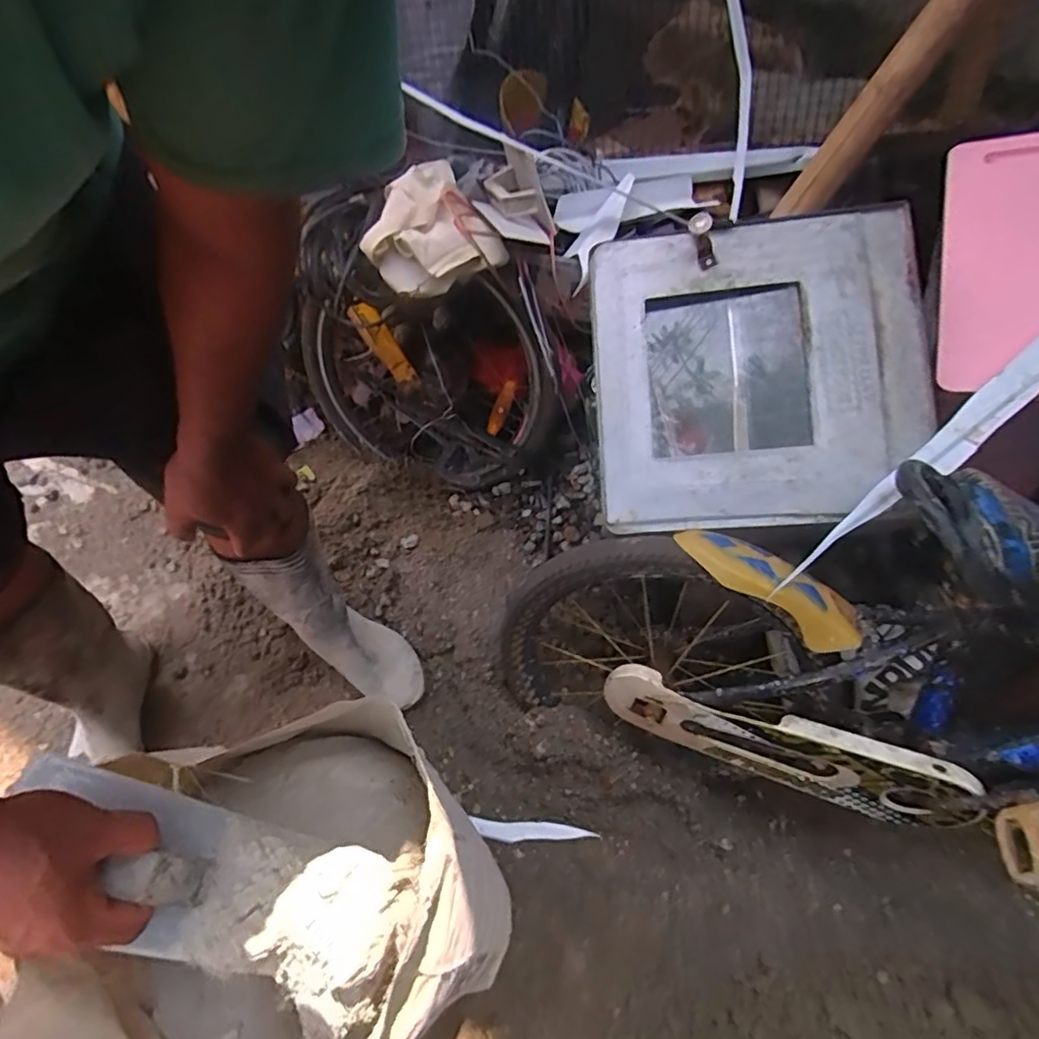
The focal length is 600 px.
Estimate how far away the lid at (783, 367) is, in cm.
71.2
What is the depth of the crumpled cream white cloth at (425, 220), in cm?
83.4
